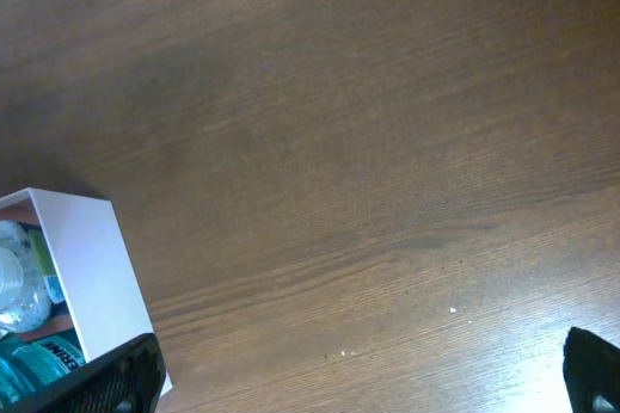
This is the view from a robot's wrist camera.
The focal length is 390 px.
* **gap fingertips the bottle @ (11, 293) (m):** 0.28
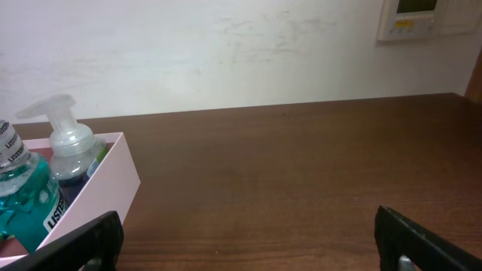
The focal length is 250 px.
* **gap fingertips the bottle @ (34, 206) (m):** 0.21
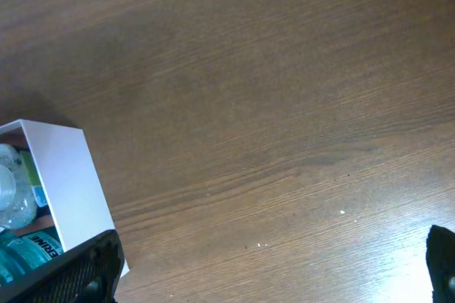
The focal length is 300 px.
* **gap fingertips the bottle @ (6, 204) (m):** 0.28
